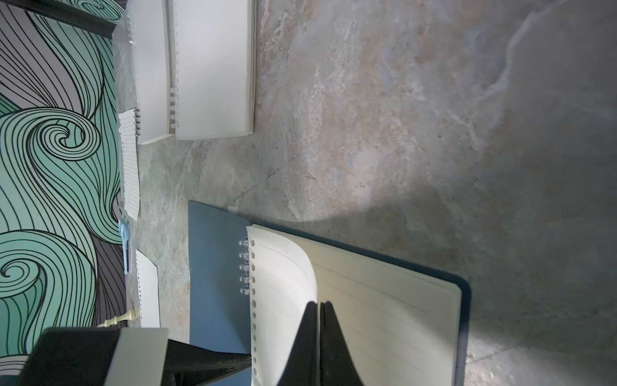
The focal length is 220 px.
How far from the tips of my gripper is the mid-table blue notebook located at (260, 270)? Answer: Looks like 8.5cm.
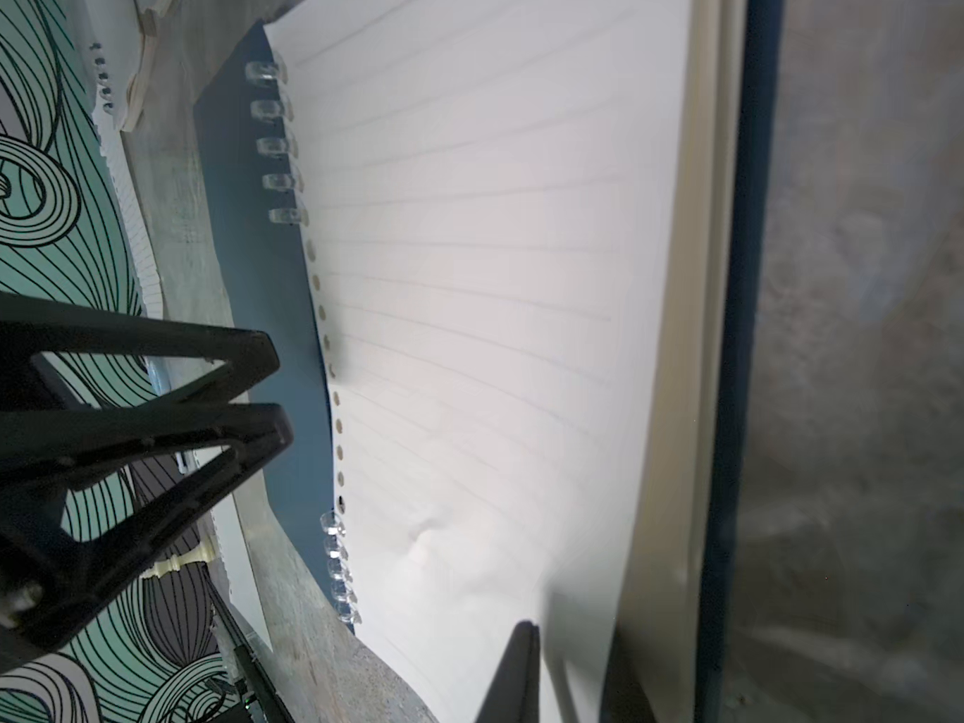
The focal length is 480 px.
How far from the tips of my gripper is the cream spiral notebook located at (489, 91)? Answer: Looks like 10.0cm.
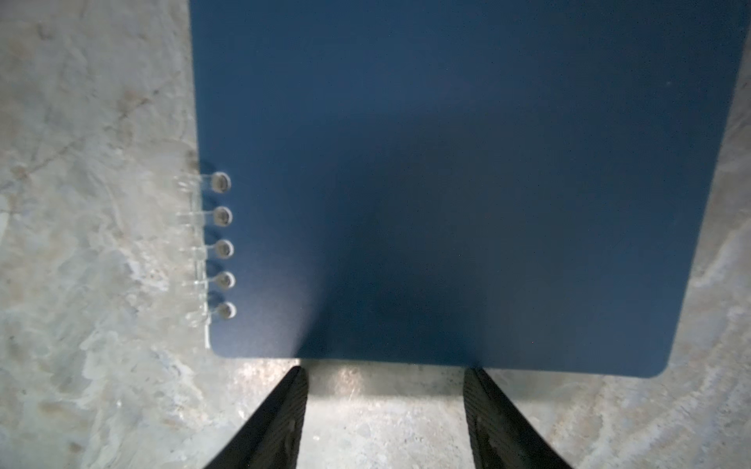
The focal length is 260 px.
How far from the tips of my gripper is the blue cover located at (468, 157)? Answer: Looks like 7.9cm.
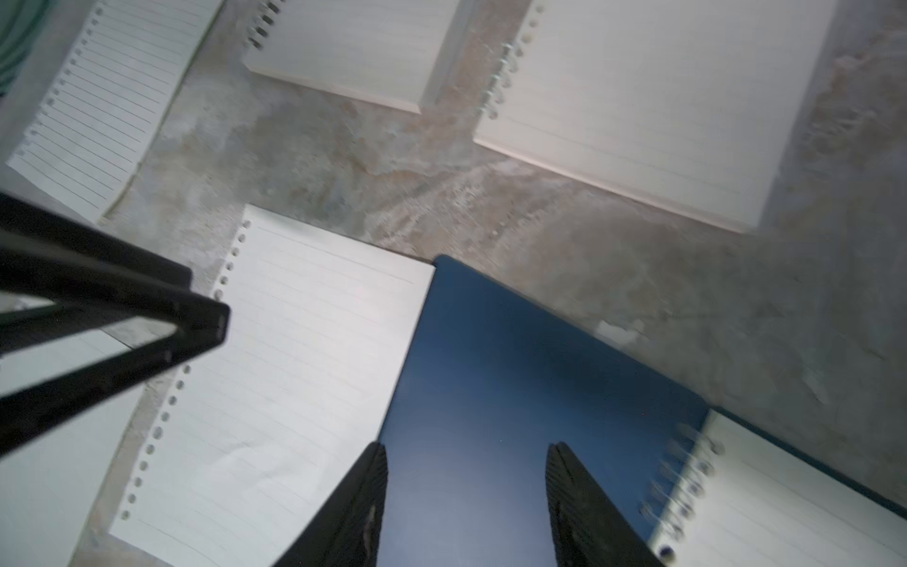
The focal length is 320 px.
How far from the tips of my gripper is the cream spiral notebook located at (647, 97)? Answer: Looks like 19.0cm.
